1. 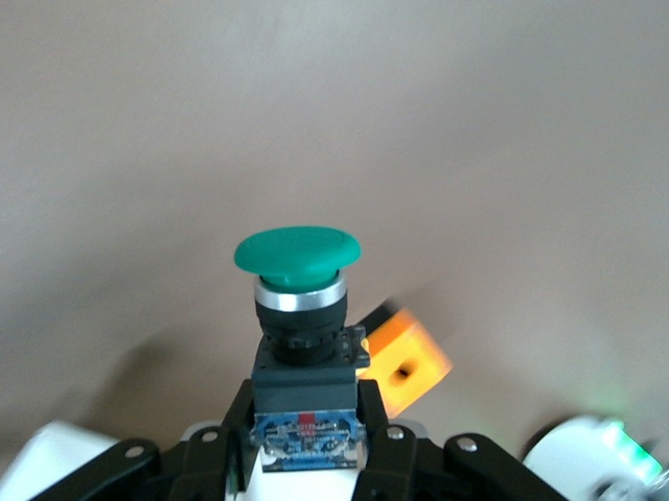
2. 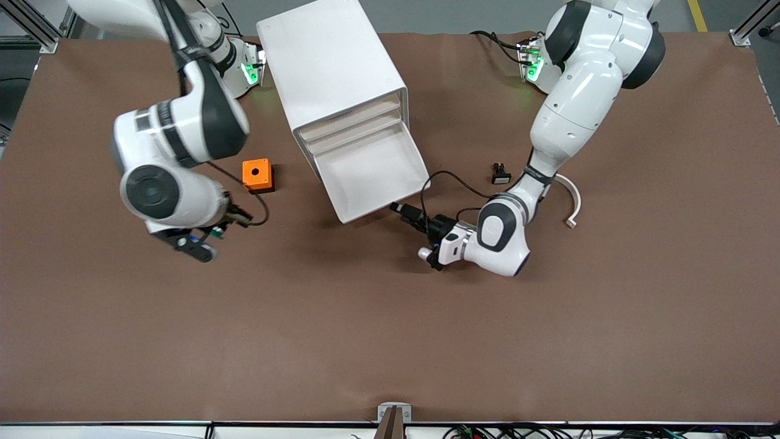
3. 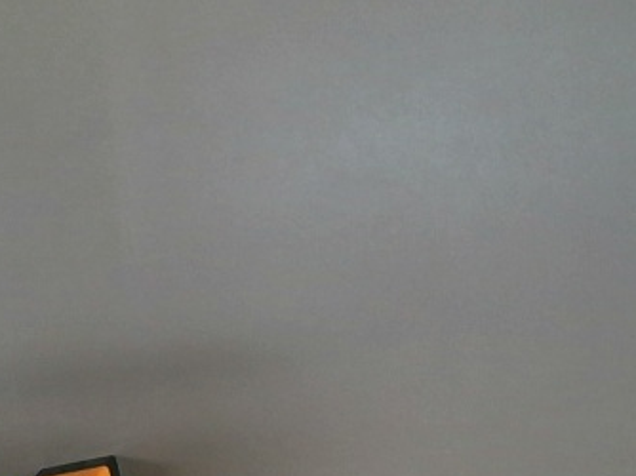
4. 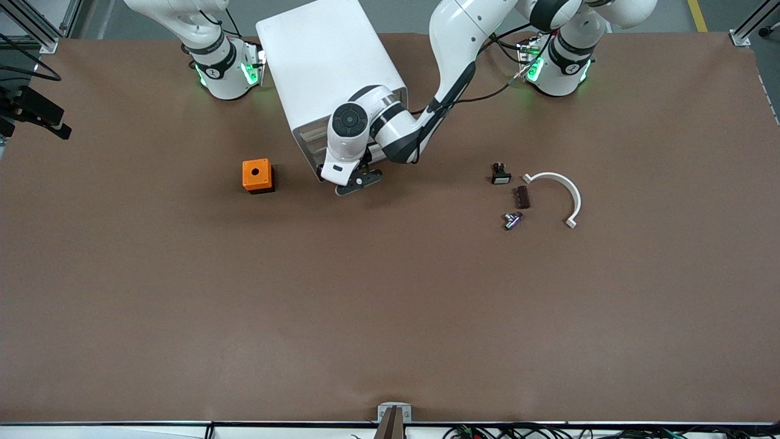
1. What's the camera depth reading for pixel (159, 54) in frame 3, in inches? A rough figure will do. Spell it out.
twenty-five inches
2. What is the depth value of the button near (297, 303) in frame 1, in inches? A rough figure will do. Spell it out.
five inches
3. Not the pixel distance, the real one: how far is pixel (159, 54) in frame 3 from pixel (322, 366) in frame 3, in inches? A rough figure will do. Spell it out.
twelve inches
